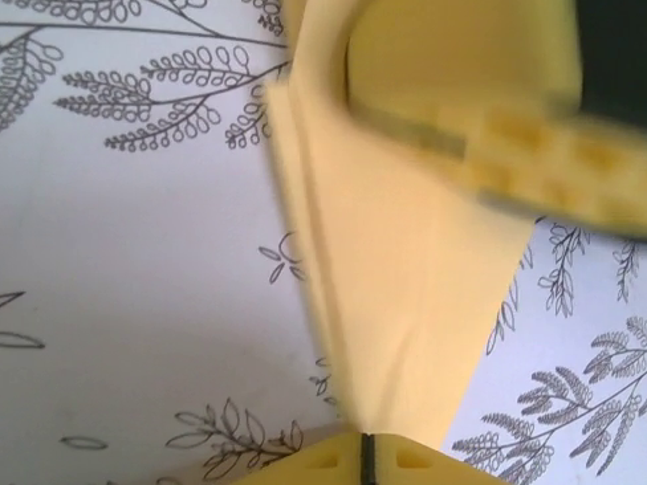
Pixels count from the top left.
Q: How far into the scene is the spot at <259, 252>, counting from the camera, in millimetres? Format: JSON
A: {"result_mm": 89}
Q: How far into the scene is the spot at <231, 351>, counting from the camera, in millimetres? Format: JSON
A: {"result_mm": 85}
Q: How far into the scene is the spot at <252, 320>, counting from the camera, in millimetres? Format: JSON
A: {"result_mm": 87}
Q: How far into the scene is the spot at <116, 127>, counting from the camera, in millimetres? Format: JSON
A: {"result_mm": 79}
